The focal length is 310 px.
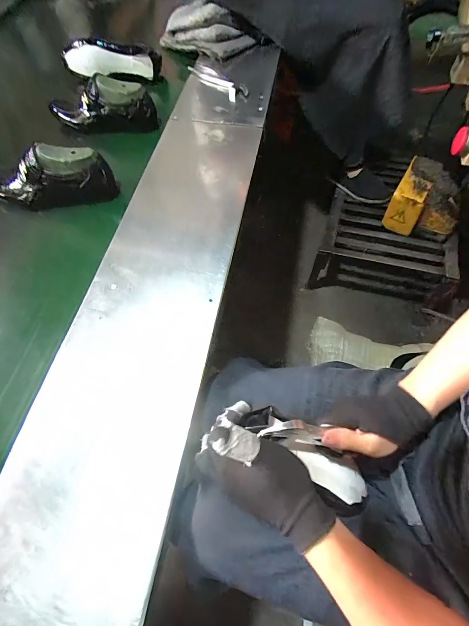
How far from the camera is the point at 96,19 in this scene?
1261mm

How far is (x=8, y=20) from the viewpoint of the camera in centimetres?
115.9

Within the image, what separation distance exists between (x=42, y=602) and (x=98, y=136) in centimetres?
89.8

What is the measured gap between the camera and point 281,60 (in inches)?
34.80

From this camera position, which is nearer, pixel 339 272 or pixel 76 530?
pixel 76 530

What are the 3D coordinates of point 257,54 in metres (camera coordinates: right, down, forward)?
(0.064, -0.721, 0.859)

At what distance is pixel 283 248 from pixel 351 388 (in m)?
1.065

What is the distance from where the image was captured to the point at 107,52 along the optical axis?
0.806 meters

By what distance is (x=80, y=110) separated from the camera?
2.366 ft

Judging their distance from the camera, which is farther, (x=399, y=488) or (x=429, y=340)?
(x=429, y=340)

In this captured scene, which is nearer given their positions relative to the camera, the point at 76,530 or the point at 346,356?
the point at 76,530

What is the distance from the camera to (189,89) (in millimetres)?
739

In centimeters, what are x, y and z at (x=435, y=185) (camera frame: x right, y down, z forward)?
(67.6, -42.9, 103.5)

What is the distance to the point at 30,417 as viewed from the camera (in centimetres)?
42.7

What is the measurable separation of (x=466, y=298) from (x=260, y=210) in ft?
2.854

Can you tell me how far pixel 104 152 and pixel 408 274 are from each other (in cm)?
115.8

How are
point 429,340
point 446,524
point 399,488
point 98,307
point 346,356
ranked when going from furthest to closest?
1. point 429,340
2. point 346,356
3. point 98,307
4. point 399,488
5. point 446,524

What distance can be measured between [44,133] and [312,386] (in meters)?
1.710

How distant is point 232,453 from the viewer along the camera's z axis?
10.62 inches

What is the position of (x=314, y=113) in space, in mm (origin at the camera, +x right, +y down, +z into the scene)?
(279, -696, 1071)

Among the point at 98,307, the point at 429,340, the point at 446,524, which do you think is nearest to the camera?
the point at 446,524

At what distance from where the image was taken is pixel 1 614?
0.327 metres

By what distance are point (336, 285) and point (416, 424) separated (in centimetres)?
99.9
